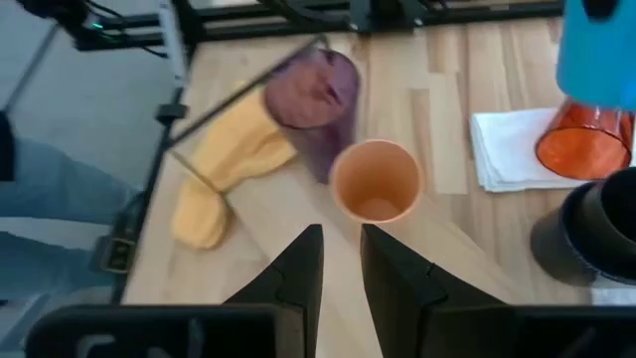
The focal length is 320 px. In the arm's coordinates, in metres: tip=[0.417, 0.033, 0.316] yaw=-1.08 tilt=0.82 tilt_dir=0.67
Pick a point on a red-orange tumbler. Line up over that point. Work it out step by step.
Red-orange tumbler: pixel (587, 149)
Where the gripper would land: (372, 307)
Gap right in the image ≈ 0.269 m
Gap up in the image ≈ 0.168 m
Image right, in the arm's axes = (cos(yaw), sin(yaw)) = (cos(-1.08), sin(-1.08)) = (0.471, -0.882)
Image up, in the arm's axes = (-sin(yaw), cos(yaw)) = (0.882, 0.471)
Move = gap right * image right + gap up * image up = 0.269 * (0.471, -0.882) + 0.168 * (0.882, 0.471) = (0.275, -0.158) m
New position = tip + move = (0.417, 0.033) + (0.275, -0.158) = (0.692, -0.125) m
Distance to move = sqrt(0.275^2 + (-0.158)^2) = 0.317 m
Lined up before the move (within 0.02 m)? 0.317 >= 0.02, so no
